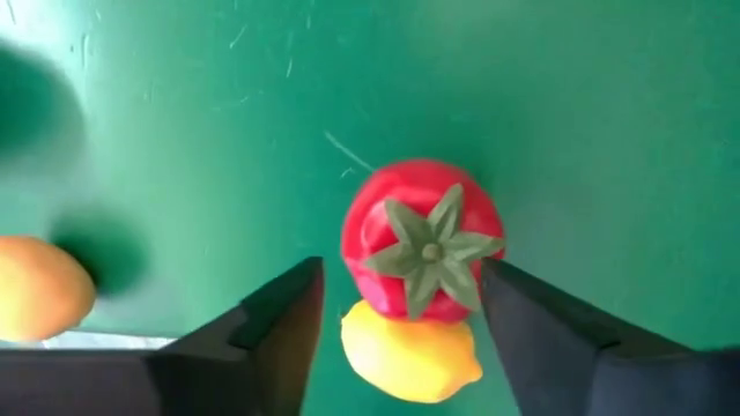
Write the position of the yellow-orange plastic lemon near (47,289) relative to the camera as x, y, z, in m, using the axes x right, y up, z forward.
(-0.191, -0.046, 0.218)
